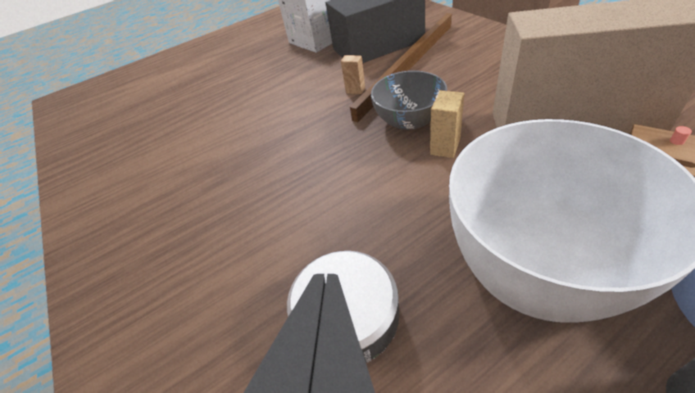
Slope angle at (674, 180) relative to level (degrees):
87°
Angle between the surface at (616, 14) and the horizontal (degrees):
0°
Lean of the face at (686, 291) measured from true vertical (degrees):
0°
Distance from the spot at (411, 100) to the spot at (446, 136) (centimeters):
11 cm
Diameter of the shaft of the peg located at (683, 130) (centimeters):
1 cm
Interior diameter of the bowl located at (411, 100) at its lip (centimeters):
9 cm
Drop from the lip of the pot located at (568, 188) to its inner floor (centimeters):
8 cm
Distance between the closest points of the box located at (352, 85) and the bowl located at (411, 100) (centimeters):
5 cm
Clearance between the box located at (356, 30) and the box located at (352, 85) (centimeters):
6 cm
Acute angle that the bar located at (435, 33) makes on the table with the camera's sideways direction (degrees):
56°
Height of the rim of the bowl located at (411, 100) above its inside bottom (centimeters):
4 cm
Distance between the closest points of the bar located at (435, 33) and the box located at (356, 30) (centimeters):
1 cm
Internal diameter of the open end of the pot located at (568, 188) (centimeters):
16 cm
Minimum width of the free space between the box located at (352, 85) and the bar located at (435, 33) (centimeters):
2 cm
